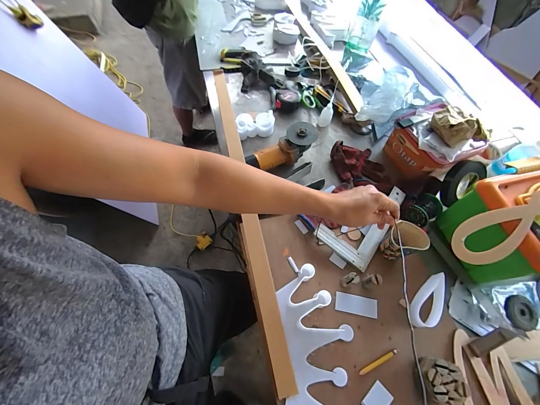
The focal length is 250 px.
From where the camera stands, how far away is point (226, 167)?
37.9cm

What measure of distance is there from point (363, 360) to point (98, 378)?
46.1cm

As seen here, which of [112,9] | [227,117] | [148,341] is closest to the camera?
[148,341]

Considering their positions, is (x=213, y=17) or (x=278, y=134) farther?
(x=213, y=17)

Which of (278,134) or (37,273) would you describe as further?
(278,134)

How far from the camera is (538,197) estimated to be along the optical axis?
1.648ft

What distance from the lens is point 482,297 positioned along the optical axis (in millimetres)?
582

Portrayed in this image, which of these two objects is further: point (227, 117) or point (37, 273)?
point (227, 117)

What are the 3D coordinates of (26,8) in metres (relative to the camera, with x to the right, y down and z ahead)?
(-0.986, -0.786, 1.015)

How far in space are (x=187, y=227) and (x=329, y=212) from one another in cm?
111.8

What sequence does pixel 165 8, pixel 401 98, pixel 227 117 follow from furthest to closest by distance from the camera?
pixel 165 8, pixel 227 117, pixel 401 98

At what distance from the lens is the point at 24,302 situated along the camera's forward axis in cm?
22.1

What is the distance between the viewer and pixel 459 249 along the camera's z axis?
49.0 cm

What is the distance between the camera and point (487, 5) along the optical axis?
66.24 inches

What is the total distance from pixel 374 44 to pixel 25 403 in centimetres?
138.3

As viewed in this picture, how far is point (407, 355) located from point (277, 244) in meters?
0.35

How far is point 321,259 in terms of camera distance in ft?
1.97

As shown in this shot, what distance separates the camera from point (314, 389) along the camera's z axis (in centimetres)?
47.7

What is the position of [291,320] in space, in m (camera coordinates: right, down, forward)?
(0.046, 0.249, 0.528)

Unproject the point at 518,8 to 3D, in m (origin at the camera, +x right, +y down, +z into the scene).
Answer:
(1.493, -1.166, 1.502)

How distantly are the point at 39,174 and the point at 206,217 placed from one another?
4.022 ft

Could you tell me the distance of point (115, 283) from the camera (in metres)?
0.32

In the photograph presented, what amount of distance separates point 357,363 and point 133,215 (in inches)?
44.37
